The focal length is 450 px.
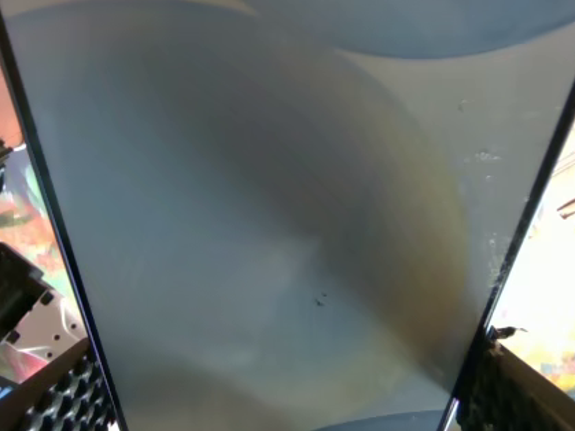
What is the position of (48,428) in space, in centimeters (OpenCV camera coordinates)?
(-3.7, 3.3, 6.8)

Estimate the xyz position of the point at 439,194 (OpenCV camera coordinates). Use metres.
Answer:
(0.023, -0.003, 0.070)

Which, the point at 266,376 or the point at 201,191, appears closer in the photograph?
the point at 201,191

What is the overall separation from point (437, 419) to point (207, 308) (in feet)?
0.188

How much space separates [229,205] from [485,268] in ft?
0.149

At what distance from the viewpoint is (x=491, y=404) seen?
8.4cm

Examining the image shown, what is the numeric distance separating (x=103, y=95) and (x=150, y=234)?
2.3 cm

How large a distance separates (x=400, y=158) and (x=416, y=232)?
1.4 cm

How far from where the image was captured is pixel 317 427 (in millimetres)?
102

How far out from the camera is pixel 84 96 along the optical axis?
0.059 meters

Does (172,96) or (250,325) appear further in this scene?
(250,325)

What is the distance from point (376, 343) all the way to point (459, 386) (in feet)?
0.071

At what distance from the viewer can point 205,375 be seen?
91 millimetres

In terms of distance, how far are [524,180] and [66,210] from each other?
7.1 cm

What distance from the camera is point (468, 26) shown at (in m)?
0.056

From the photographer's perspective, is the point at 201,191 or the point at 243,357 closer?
the point at 201,191

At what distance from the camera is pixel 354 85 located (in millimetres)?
60

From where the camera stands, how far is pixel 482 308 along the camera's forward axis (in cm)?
8.3

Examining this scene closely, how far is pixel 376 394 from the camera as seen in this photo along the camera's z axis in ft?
0.317

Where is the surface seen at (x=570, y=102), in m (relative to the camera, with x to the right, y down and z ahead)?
(0.039, -0.016, 0.063)

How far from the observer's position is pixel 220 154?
0.064m
